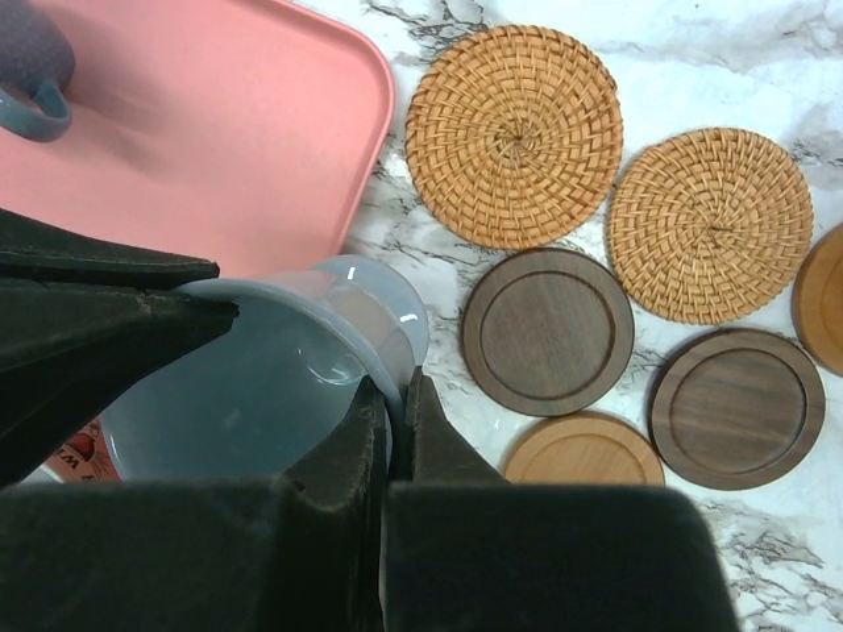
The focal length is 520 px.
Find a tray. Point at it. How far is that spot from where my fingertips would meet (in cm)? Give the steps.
Where the fingertips would meet: at (403, 387), depth ≈ 14.9 cm
Tray: at (224, 138), depth ≈ 26.7 cm
Ahead = object depth − fingertip depth = 26.7 − 14.9 = 11.8 cm
Right of the fingertips ≈ -9.8 cm
Down from the fingertips ≈ -11.3 cm
Total distance = √(ahead² + right² + down²) = √(11.8² + (-9.8)² + (-11.3)²) = 19.1 cm
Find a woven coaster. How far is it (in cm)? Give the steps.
Pixel: (516, 125)
Edge pixels: (515, 26), (515, 248)
Span in the image = 248 − 26 = 222 px
True span ≈ 10.5 cm
Depth = focal length × true span ÷ span in the image = 520 × 10.5 ÷ 222 = 24.6 cm
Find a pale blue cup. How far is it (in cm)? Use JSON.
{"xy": [253, 400], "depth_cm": 17.6}
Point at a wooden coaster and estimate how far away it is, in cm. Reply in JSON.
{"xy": [739, 400], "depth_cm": 27.0}
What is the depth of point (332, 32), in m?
0.249
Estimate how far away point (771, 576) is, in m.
0.292
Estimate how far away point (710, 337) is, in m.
0.265
